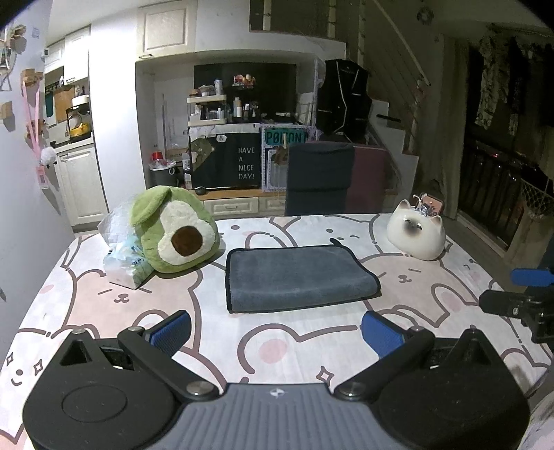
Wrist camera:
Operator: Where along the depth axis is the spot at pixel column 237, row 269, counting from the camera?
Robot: Approx. 54.1 centimetres.
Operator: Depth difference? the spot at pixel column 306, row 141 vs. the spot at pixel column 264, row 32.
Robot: Approx. 63.3 centimetres.
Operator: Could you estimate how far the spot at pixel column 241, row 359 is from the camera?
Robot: Approx. 37.4 centimetres.
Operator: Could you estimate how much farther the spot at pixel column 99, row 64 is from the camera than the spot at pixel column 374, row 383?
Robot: Approx. 120.8 centimetres.
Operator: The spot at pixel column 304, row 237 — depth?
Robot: Approx. 67.3 centimetres.
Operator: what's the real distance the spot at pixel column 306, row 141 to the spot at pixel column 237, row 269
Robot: Approx. 182.8 centimetres.
